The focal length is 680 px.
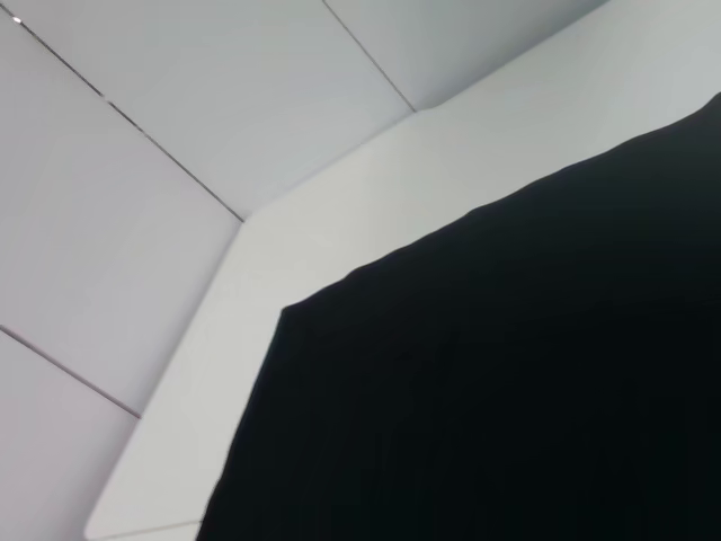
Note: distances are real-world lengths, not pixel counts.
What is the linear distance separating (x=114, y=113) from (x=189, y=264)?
0.265 metres

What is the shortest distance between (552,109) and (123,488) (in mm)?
667

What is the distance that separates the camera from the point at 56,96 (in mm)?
1026

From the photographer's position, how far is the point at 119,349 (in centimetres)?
99.2

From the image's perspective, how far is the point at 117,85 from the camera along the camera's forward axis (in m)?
1.052

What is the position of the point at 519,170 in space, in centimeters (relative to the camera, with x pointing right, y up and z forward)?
(15.1, 10.0, 67.7)

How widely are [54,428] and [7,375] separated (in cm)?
9.0

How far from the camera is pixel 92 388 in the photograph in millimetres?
948

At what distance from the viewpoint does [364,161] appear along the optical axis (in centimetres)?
100.0

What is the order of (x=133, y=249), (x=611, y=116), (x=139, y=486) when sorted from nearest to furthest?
(x=611, y=116), (x=139, y=486), (x=133, y=249)

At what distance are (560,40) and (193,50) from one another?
1.670 ft

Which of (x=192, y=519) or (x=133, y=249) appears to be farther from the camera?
(x=133, y=249)

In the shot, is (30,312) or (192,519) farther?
(30,312)

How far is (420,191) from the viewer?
804 mm

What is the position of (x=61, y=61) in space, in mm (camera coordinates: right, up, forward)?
(-462, 317, 1038)

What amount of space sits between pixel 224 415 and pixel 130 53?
566mm

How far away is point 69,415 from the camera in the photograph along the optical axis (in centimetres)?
91.0

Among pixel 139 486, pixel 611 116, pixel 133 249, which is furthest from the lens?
pixel 133 249

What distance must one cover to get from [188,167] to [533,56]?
0.602 m

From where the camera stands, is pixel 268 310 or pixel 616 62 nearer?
pixel 616 62

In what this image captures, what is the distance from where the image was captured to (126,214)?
1.064 m

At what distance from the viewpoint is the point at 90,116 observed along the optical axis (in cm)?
106.2

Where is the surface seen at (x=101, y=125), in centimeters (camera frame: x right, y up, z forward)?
(-41.4, 22.8, 107.1)
